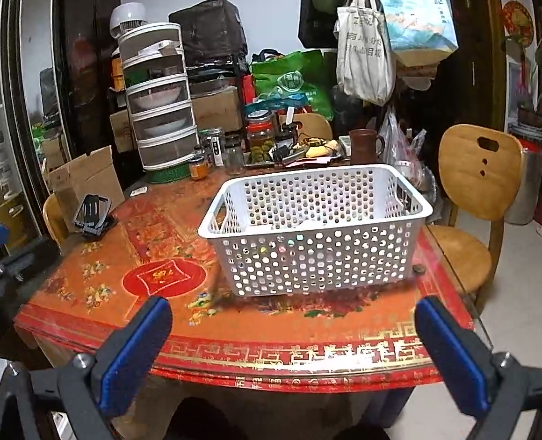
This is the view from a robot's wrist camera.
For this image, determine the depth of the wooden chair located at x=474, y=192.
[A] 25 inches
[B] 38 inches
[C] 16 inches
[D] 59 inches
B
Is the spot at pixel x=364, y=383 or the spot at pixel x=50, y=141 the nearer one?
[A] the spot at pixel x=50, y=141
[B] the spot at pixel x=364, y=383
B
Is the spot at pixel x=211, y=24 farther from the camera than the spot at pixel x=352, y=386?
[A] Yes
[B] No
A
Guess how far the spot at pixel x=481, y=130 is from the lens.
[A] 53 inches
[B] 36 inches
B
